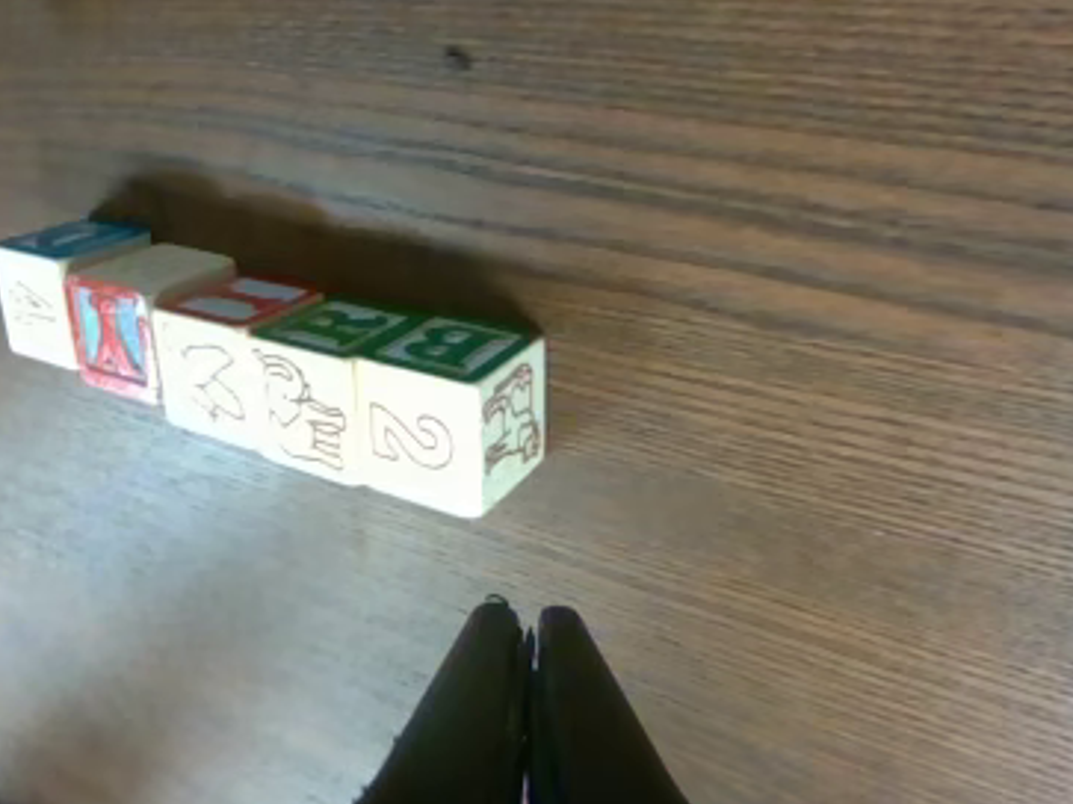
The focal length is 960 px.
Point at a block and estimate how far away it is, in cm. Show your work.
Location: (33, 258)
Endpoints: (9, 348), (85, 221)
Size in the image = √((85 - 9)² + (348 - 221)²) = 148 px
True size ≈ 3.9 cm
Depth = focal length × true size / size in the image = 960 × 3.9 / 148 = 25.3 cm
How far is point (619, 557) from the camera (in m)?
0.22
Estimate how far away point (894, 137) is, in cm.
16.0
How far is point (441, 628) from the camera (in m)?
0.25
